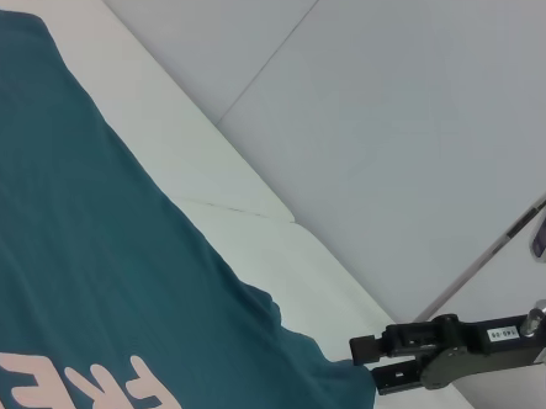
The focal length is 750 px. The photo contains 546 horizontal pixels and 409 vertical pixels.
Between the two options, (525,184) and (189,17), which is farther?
(189,17)

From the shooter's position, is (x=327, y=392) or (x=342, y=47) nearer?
(x=327, y=392)

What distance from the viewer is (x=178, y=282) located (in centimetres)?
53.9

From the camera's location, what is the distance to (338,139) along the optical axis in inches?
36.67

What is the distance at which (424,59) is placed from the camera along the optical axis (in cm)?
88.2

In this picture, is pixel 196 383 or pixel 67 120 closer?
pixel 196 383

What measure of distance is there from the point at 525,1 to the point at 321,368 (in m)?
0.487

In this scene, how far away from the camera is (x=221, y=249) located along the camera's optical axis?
662 millimetres

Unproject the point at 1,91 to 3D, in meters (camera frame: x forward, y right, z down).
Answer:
(0.588, -0.212, -0.088)

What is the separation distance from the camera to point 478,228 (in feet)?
2.776

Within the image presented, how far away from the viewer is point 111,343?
16.58 inches

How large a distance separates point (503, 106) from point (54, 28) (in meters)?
0.500

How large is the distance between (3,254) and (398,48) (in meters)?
0.607

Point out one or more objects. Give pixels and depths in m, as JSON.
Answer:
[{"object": "shirt", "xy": [15, 232], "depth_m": 0.440}]

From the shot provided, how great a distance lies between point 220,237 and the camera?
0.686 m

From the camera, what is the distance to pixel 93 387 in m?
0.379

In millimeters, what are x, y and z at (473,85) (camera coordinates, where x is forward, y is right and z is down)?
(855, 224, -133)

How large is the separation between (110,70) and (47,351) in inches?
21.28
